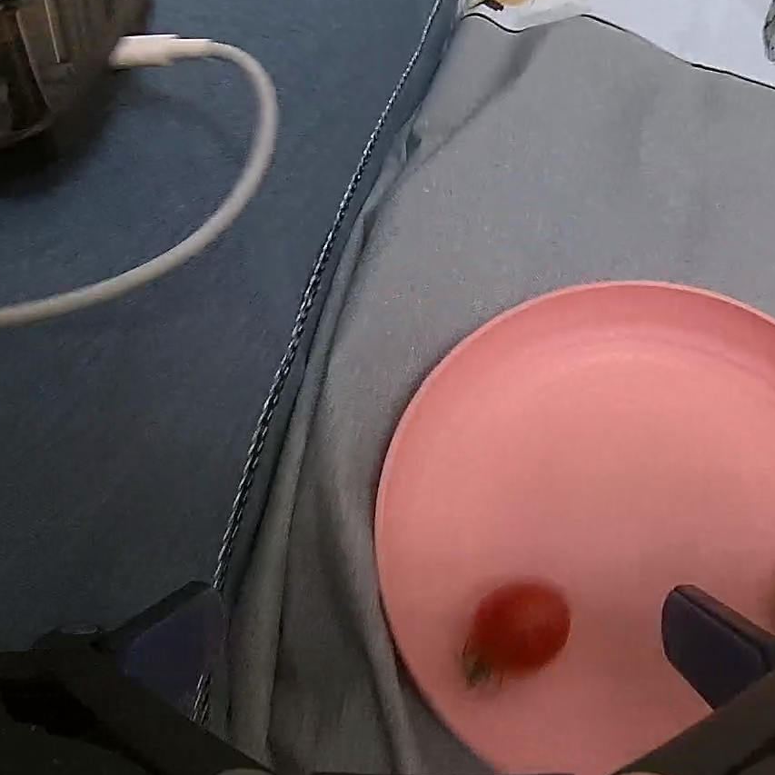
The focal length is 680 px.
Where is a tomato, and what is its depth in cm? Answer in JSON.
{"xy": [521, 629], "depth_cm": 19.7}
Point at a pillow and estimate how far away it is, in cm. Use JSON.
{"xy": [57, 411], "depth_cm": 13.2}
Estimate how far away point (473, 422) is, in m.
0.247
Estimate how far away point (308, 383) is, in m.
0.242
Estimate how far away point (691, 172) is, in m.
0.331
